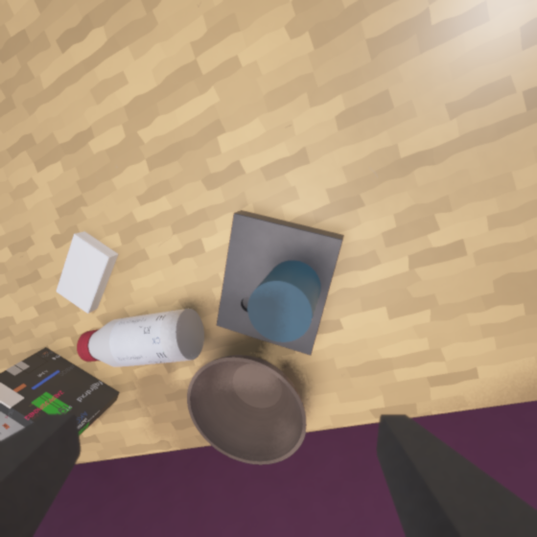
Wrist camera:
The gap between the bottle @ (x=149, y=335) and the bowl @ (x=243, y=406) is 1.1 cm.
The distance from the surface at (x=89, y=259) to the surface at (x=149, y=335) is 9.5 cm.
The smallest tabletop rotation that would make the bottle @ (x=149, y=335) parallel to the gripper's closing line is 15 deg.
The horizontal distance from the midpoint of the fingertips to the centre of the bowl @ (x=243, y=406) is 12.9 cm.
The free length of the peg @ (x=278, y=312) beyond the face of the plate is 4.9 cm.
